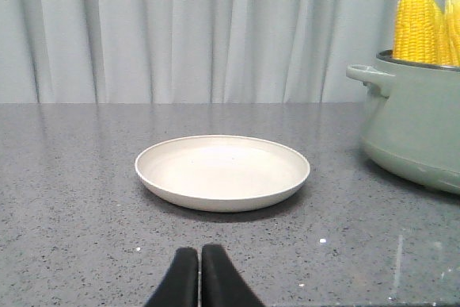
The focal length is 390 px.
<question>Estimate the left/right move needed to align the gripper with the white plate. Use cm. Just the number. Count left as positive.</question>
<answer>-2.2</answer>
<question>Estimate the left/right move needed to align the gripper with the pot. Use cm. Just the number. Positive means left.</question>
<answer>-22.8</answer>
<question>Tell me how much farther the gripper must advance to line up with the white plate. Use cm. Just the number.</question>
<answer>34.0</answer>
